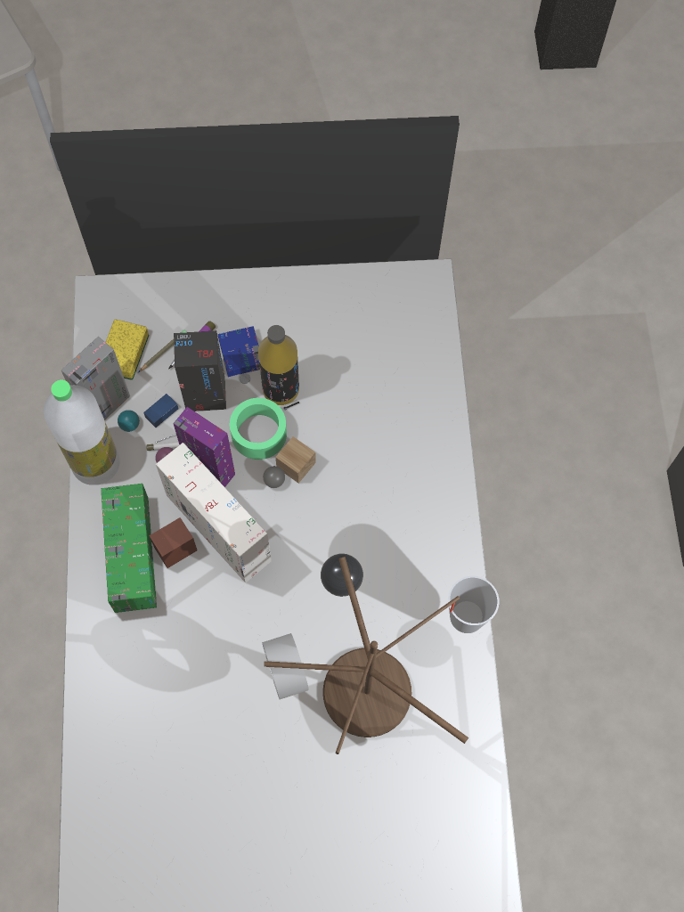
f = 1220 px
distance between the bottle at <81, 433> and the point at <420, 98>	206 centimetres
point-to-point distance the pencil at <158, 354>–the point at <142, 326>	6 centimetres
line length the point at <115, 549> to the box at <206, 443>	24 centimetres
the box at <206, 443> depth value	202 centimetres
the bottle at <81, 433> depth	199 centimetres
